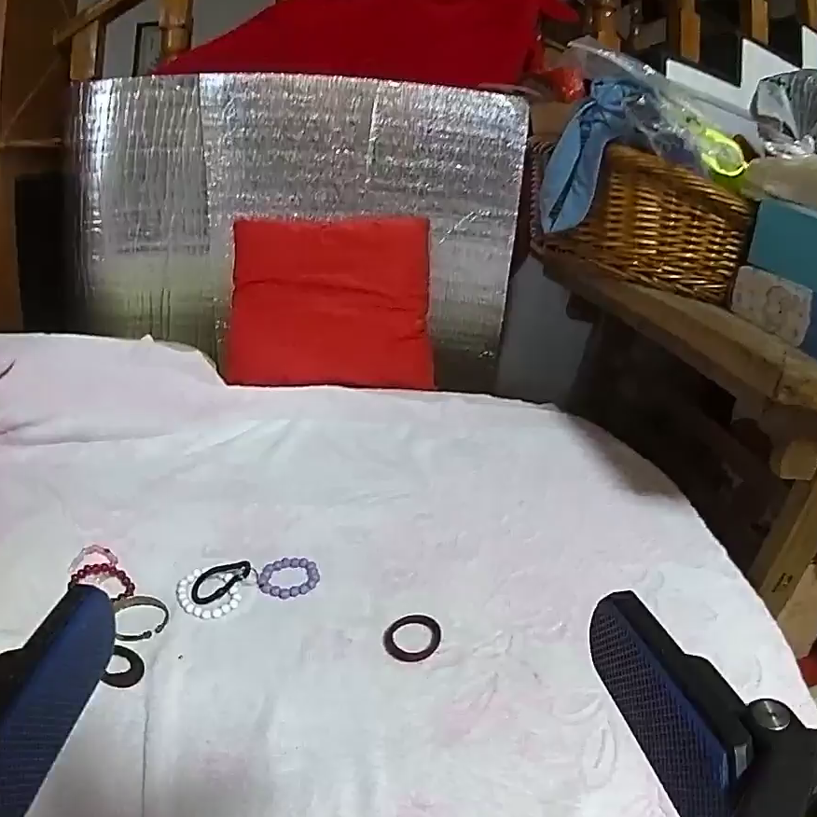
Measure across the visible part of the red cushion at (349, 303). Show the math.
True size ≈ 38.1 cm
Opposite edges: (232, 303), (428, 303)
Size in pixels = 428 − 232 = 196 px
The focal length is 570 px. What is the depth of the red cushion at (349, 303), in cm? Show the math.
Depth = focal length × true size ÷ size in pixels = 570 × 38.1 ÷ 196 = 110.8 cm
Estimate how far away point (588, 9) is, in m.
0.98
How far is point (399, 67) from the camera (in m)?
0.99
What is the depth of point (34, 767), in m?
0.07
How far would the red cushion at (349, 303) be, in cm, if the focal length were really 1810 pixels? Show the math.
Depth = focal length × true size ÷ size in pixels = 1810 × 38.1 ÷ 196 = 351.8 cm
